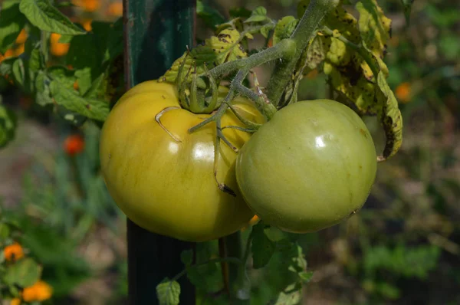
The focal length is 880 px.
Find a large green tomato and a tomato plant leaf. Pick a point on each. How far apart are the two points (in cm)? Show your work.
Large green tomato: pixel (172, 165), depth: about 48.4 cm
Tomato plant leaf: pixel (389, 118), depth: about 52.5 cm
Difference across the image: about 12.9 cm
Depth difference = 52.5 - 48.4 = 4.1 cm
Straight-line distance = sqrt(difference across the image^2 + depth difference^2) = sqrt(12.9^2 + 4.1^2) = 13.5 cm
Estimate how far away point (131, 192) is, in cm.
49.1
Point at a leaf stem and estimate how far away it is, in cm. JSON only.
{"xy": [206, 262], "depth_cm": 55.7}
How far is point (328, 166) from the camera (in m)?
0.46
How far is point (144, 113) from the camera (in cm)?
49.8
